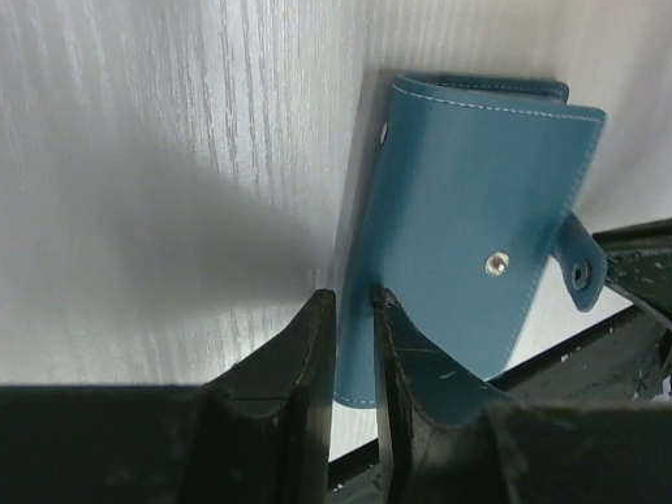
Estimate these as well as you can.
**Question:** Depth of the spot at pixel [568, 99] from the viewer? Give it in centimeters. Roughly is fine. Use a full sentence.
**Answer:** Relative to the camera, the spot at pixel [568, 99] sits at a depth of 18 centimeters.

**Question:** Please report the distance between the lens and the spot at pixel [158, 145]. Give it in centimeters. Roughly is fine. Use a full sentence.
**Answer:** In camera coordinates, the spot at pixel [158, 145] has a depth of 11 centimeters.

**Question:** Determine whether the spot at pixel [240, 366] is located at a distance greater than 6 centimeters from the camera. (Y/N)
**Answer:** Y.

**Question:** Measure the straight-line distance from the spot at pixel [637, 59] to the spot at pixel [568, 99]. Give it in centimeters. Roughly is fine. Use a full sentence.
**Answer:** Measured in 3D, the distance from the spot at pixel [637, 59] to the spot at pixel [568, 99] is 4 centimeters.

